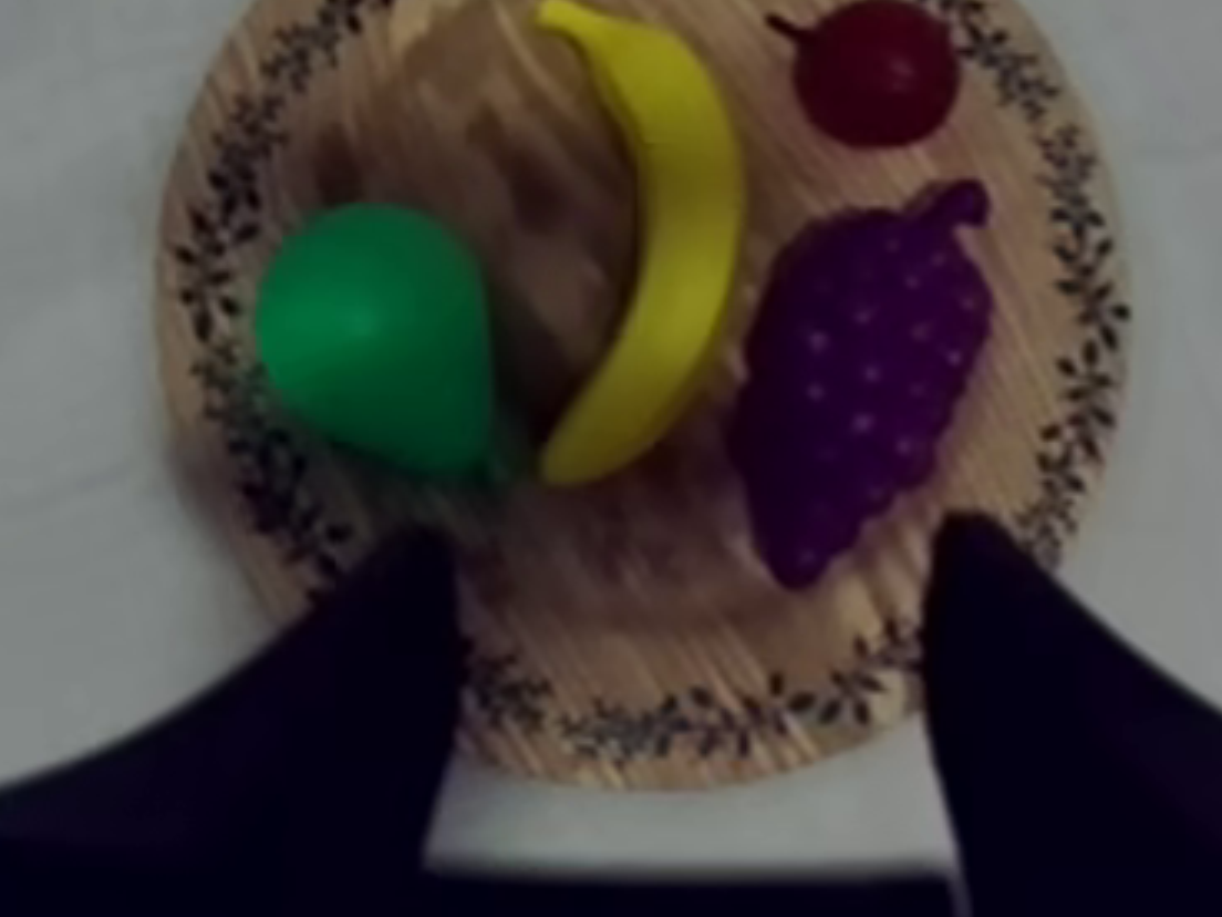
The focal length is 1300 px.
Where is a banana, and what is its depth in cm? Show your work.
Location: (655, 94)
Opposite edges: (638, 24), (641, 452)
Size in pixels = sqrt((641 - 638)^2 + (452 - 24)^2) = 428 px
Real size: about 12.8 cm
Depth = focal length * real size / size in pixels = 1300 * 12.8 / 428 = 38.9 cm
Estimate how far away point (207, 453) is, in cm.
34.9
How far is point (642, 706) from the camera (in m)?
0.371
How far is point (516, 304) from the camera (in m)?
0.385
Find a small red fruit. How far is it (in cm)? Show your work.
Location: (874, 64)
Opposite edges: (798, 89), (954, 57)
Size in pixels = sqrt((954 - 798)^2 + (89 - 57)^2) = 159 px
Real size: about 5.0 cm
Depth = focal length * real size / size in pixels = 1300 * 5.0 / 159 = 40.9 cm
